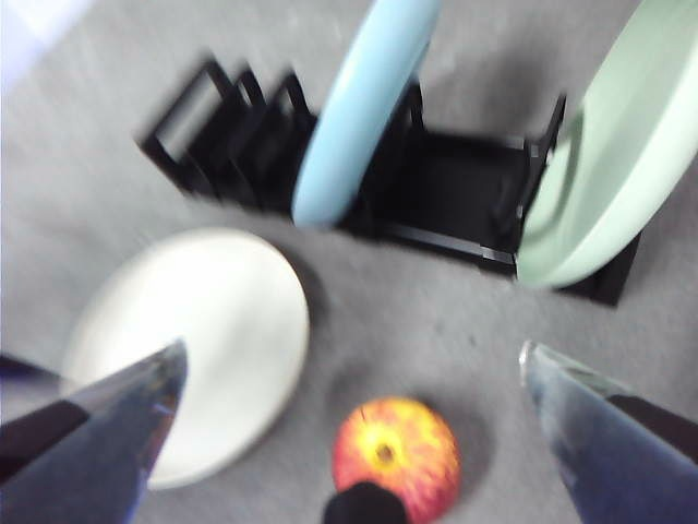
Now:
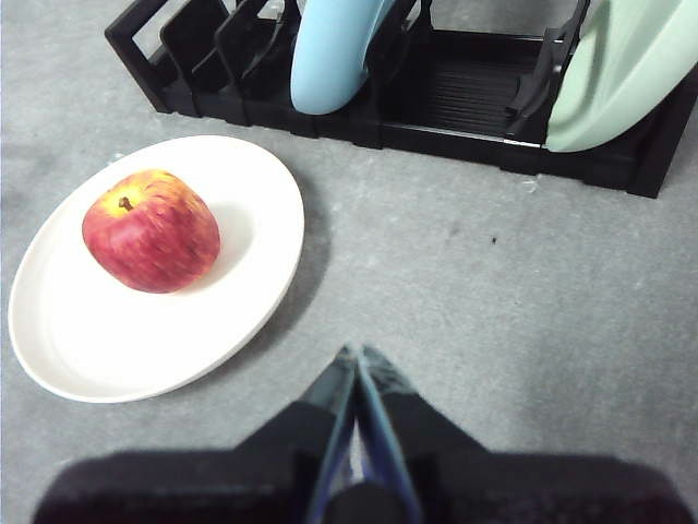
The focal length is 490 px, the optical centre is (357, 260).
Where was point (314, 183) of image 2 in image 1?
[318, 274]
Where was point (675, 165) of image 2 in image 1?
[635, 276]
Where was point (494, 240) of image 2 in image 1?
[472, 341]
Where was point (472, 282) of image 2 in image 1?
[452, 381]
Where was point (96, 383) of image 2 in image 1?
hidden
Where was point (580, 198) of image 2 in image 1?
[550, 305]
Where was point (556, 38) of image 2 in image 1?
[533, 149]
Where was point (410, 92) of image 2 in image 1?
[405, 188]
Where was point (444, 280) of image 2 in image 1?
[428, 378]
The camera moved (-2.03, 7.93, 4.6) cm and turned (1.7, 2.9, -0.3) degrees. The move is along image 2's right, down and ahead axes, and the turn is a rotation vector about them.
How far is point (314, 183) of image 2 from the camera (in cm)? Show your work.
Match in image 1: (318, 274)
Lens distortion: small
Corrected for the turn = (318, 274) rotated by (-1.7, -2.9, 0.3) degrees = (293, 288)
Disparity in y = 288 - 183 = 105 px
Pixels from centre = 288 - 260 = 28 px
Depth = (focal length × move down - pixels from centre × move ahead) / disparity = (490 × 7.93 - 28 × 4.6) / 105 = (3885.7 - 128.8) / 105 = 3756.9 / 105 = 35.8 cm
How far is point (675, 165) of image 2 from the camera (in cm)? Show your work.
Match in image 1: (635, 276)
Lens distortion: small
Corrected for the turn = (635, 276) rotated by (-1.7, -2.9, 0.3) degrees = (603, 291)
Disparity in y = 291 - 165 = 126 px
Pixels from centre = 291 - 260 = 31 px
Depth = (focal length × move down - pixels from centre × move ahead) / disparity = (490 × 7.93 - 31 × 4.6) / 126 = (3885.7 - 142.6) / 126 = 3743.1 / 126 = 29.7 cm
